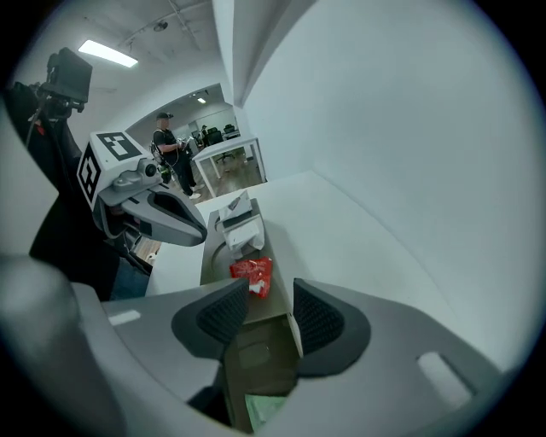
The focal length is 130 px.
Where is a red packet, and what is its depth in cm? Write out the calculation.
Location: (252, 275)
Opposite edges: (250, 259), (250, 293)
Size in the image = 293 - 259 = 34 px
Physical size ≈ 4.3 cm
Distance from the camera = focal length · physical size / size in the image = 130 · 4.3 / 34 = 16.4 cm
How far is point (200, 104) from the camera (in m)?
3.595
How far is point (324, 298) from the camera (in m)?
0.068
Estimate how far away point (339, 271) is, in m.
0.203
